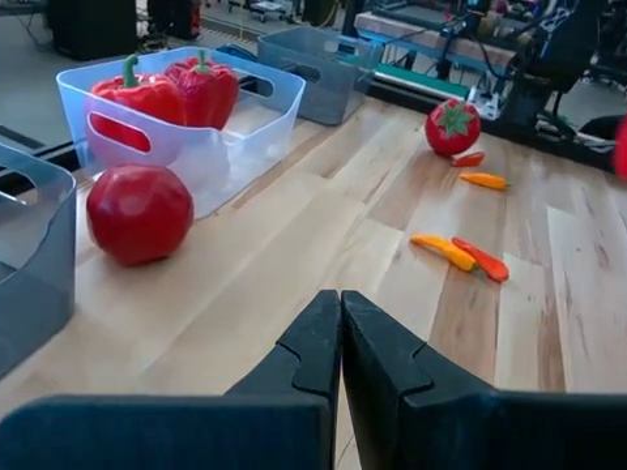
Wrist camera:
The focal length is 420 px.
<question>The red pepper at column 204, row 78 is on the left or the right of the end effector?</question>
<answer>left</answer>
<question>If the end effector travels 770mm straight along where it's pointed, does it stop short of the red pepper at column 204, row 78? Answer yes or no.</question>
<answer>no</answer>
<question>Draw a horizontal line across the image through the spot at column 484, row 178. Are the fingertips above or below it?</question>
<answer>below</answer>
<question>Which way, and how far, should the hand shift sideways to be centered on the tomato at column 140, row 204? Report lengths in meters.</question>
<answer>left: 0.109</answer>
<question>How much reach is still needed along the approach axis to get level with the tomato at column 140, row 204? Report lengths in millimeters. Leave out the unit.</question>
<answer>148</answer>
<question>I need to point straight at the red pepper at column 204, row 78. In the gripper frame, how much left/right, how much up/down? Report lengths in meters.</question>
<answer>left: 0.104, up: 0.061</answer>
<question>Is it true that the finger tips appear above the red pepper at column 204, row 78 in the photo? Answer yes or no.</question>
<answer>no</answer>
